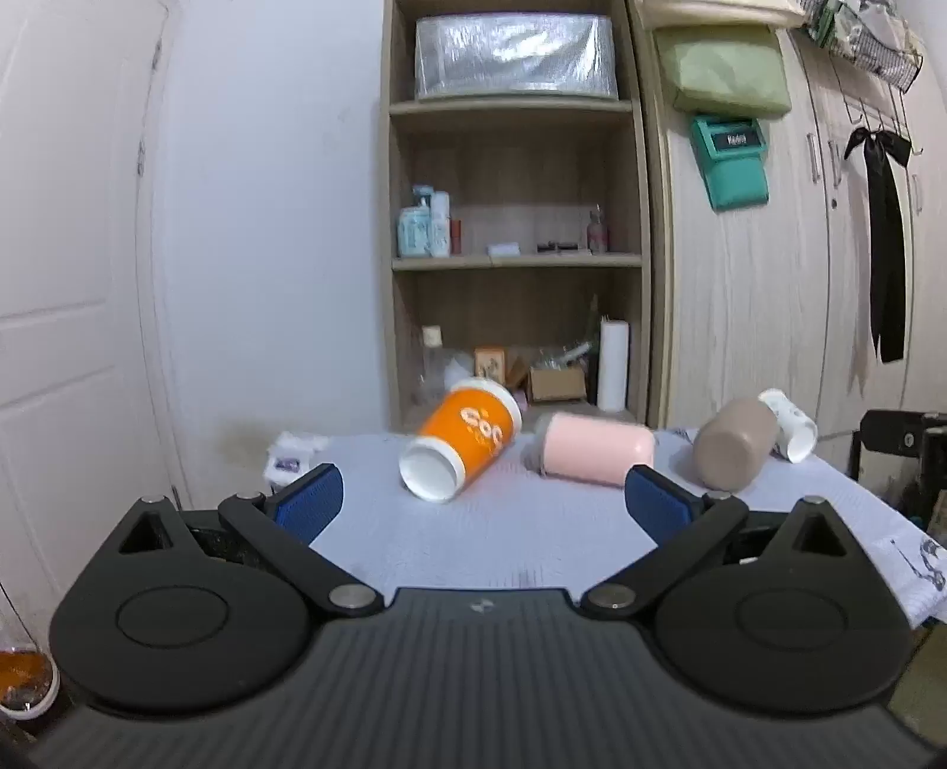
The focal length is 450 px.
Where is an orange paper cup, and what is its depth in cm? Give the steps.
Position in the image: (478, 420)
Edge pixels: (430, 416), (488, 465)
Size in pixels = √((488 − 430)² + (465 − 416)²) = 76 px
Real size ≈ 7.3 cm
Distance = focal length × real size / size in pixels = 450 × 7.3 / 76 = 43.2 cm
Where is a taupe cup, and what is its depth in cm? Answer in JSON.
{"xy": [734, 444], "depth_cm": 35.6}
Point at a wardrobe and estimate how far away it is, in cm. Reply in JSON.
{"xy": [767, 287], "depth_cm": 70.1}
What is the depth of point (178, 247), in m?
1.11
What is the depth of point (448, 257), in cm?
78.9
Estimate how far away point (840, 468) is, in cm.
78.7
